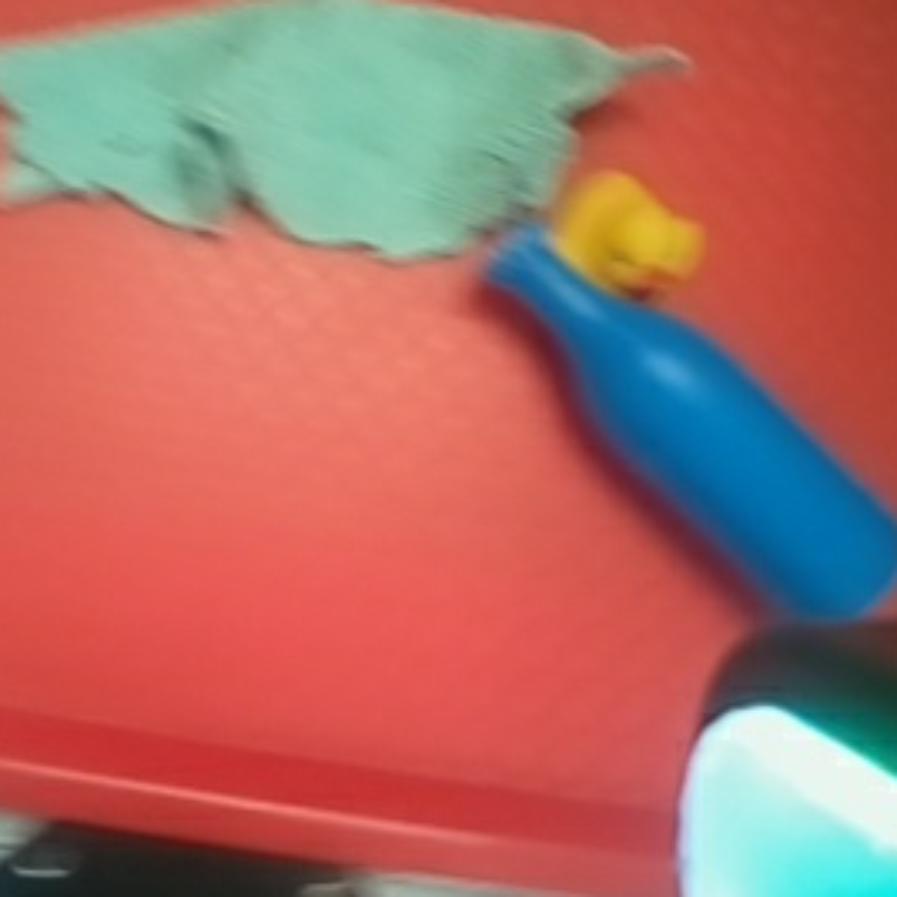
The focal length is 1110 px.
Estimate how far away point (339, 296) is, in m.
0.267
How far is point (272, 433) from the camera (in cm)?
26.1
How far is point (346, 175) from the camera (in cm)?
26.6
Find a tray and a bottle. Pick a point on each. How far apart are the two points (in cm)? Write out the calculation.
Tray: at (75, 510), depth ≈ 25.8 cm
Bottle: at (707, 440), depth ≈ 24.1 cm
Offset across the image ≈ 14.3 cm
Depth offset = 25.8 - 24.1 = 1.7 cm
Straight-line distance = √(offset across the image² + depth offset²) = √(14.3² + 1.7²) = 14.4 cm
